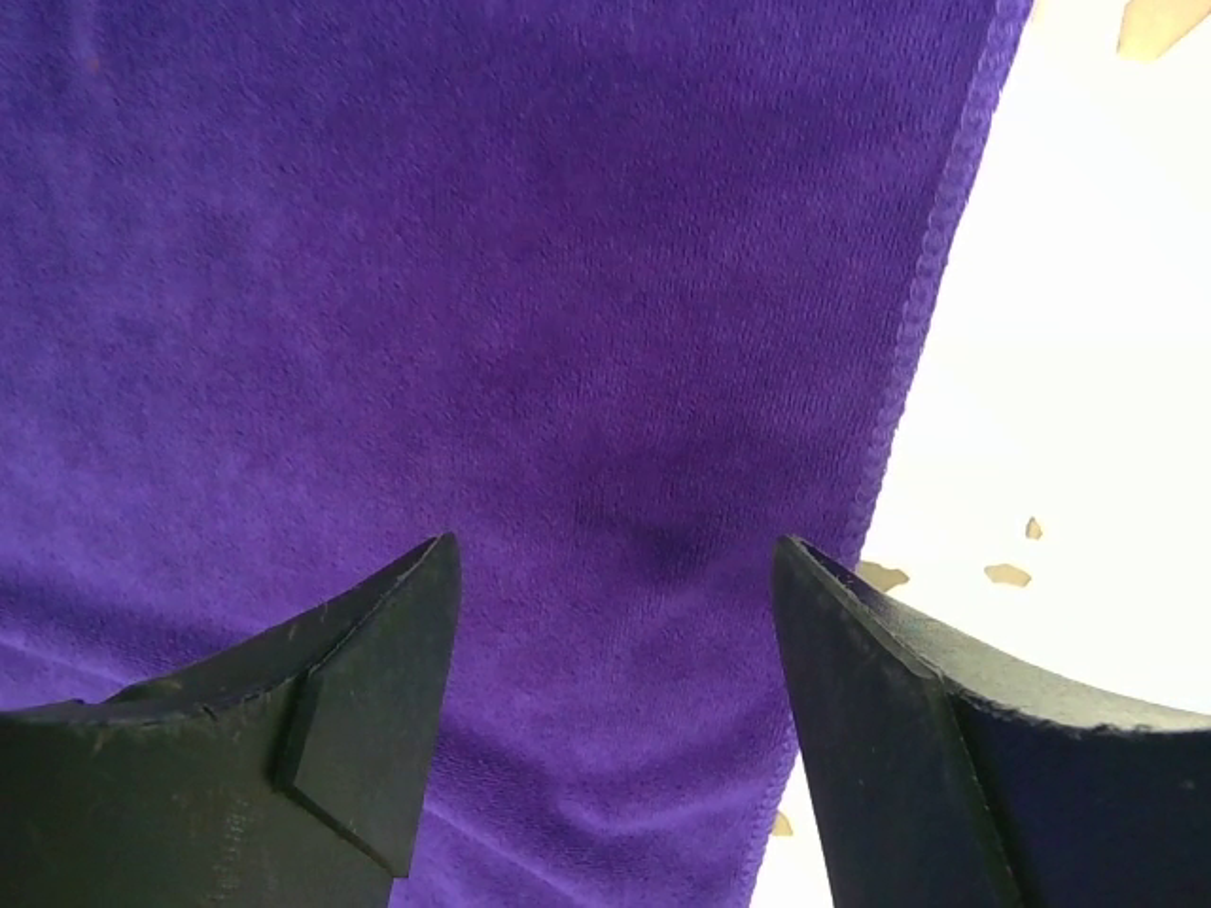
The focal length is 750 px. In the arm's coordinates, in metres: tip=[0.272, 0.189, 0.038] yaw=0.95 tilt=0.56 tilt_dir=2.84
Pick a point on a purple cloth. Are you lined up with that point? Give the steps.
Purple cloth: at (561, 282)
Going straight down, the gripper lands at: (638, 501)
Error right in the picture ≈ -0.016 m
Error up in the picture ≈ 0.050 m
Picture right, in the arm's axes = (cos(yaw), sin(yaw)) = (cos(0.95), sin(0.95)) = (0.582, 0.813)
Picture up, in the arm's axes = (-sin(yaw), cos(yaw)) = (-0.813, 0.582)
Move = error right × picture right + error up × picture up = -0.016 × (0.582, 0.813) + 0.050 × (-0.813, 0.582) = (-0.050, 0.016) m
Target = tip + move = (0.272, 0.189) + (-0.050, 0.016) = (0.222, 0.205) m
Length of the move = √((-0.050)² + 0.016²) = 0.052 m
Lined up (within 0.02 m)? 0.052 ≥ 0.02, so no
